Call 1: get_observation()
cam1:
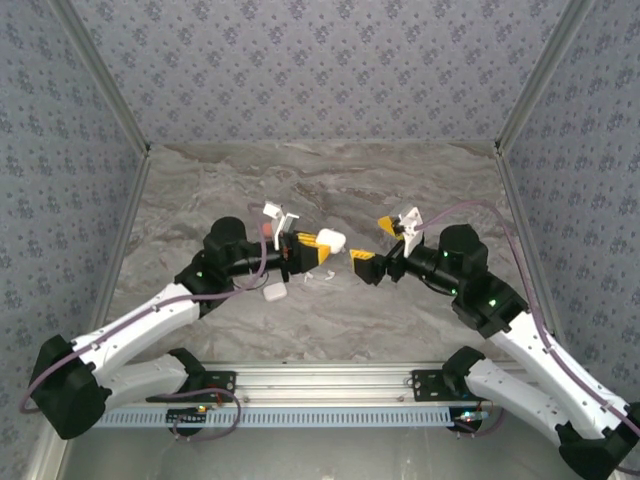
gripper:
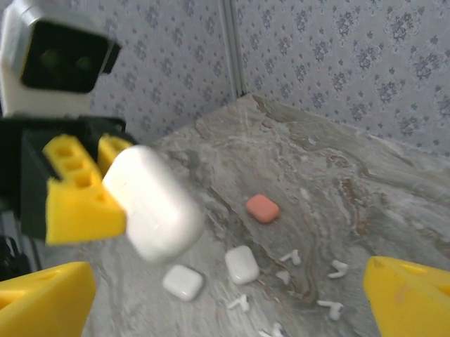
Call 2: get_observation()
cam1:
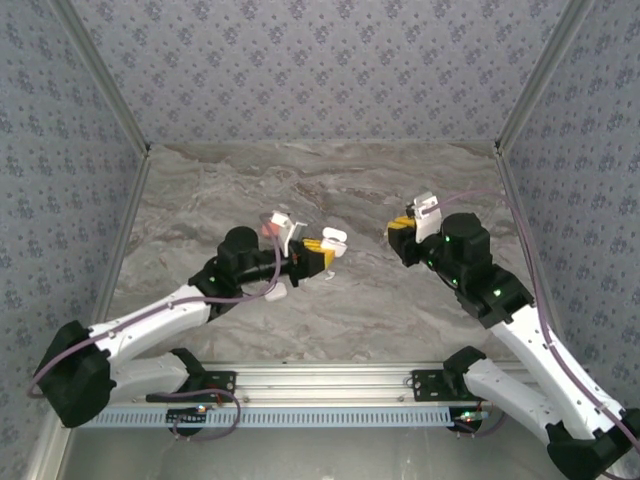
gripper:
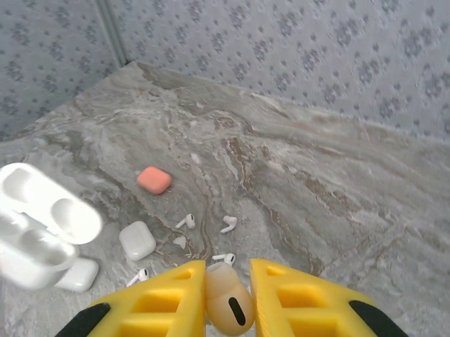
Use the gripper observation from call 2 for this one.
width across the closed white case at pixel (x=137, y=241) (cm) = 4.6
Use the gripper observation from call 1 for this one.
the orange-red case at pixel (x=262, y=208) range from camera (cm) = 49.4
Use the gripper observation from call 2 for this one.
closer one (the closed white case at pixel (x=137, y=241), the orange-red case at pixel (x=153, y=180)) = closed white case
